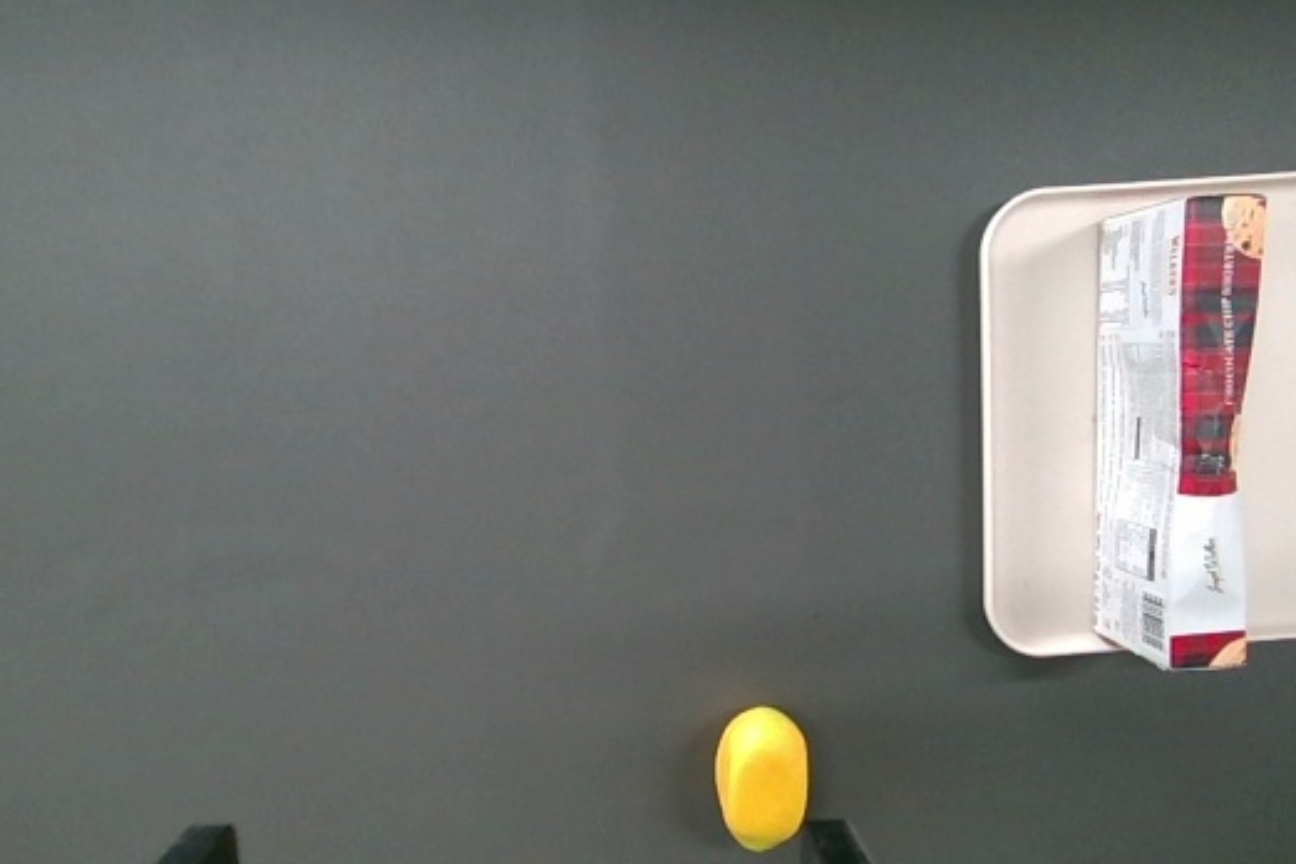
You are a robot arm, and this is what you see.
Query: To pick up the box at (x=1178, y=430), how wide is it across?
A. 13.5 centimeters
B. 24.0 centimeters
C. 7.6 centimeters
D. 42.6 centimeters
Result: C
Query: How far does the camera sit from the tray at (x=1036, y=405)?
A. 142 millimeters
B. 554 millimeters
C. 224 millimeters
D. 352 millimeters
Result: B
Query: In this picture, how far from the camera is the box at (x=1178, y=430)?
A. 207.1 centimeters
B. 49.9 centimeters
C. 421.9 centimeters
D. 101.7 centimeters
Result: B
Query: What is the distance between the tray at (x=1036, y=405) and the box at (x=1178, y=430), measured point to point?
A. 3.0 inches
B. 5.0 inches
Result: A
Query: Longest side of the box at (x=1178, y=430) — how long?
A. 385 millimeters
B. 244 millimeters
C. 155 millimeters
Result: B
